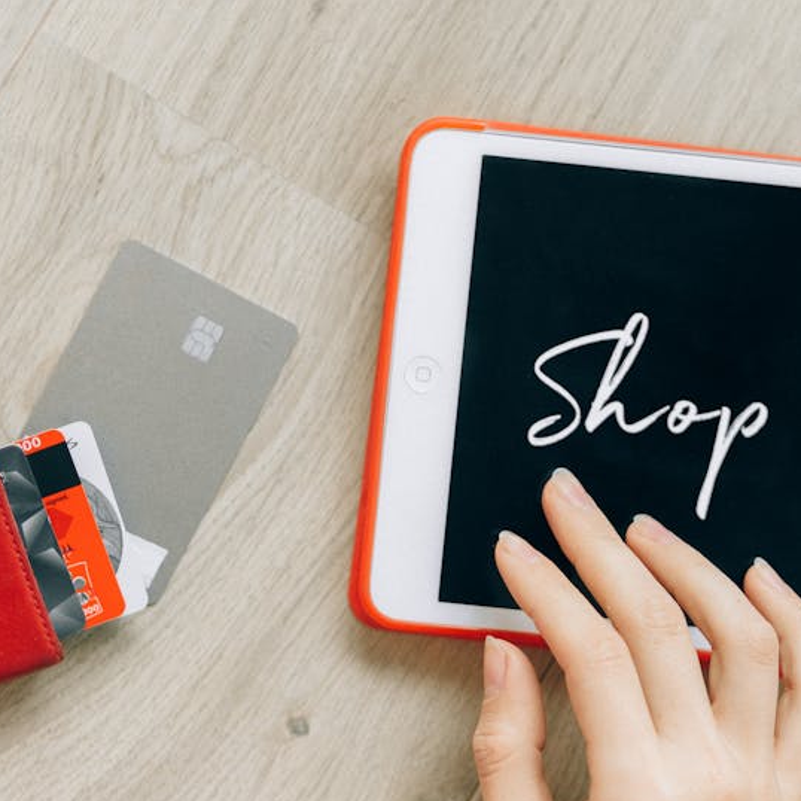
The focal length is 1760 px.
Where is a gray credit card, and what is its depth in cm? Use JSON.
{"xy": [167, 390], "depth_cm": 48.4}
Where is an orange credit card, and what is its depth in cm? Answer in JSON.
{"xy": [75, 526], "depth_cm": 47.7}
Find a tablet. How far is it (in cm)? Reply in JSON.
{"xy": [760, 393], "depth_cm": 48.2}
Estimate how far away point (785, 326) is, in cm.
48.2
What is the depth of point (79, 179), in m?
0.487
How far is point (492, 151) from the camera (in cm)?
48.2
